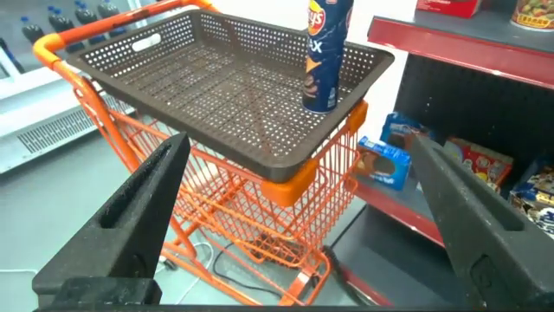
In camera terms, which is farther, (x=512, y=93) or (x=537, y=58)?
(x=512, y=93)

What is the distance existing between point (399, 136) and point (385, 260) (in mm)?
452

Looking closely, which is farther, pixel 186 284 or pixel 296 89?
pixel 186 284

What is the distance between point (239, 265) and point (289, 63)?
860mm

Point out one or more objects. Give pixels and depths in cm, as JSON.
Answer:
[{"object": "chip can", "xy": [325, 56], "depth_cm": 42.0}]

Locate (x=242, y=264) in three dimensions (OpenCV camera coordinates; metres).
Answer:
(-0.131, 0.428, 1.141)

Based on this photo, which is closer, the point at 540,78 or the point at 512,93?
the point at 540,78

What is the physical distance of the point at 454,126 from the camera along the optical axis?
72.6 cm

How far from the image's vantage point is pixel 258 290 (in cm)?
108.6

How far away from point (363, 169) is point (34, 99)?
1611mm

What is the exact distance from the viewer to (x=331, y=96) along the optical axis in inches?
18.58

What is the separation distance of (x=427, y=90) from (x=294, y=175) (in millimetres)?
542

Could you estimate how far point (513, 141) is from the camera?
25.91 inches

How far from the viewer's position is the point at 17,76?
1360 millimetres

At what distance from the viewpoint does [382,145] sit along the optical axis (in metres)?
0.669

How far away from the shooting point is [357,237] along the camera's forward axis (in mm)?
1016

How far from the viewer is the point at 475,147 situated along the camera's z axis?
2.328 feet

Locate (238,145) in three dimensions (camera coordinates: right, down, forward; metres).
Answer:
(-0.048, -0.017, 0.369)
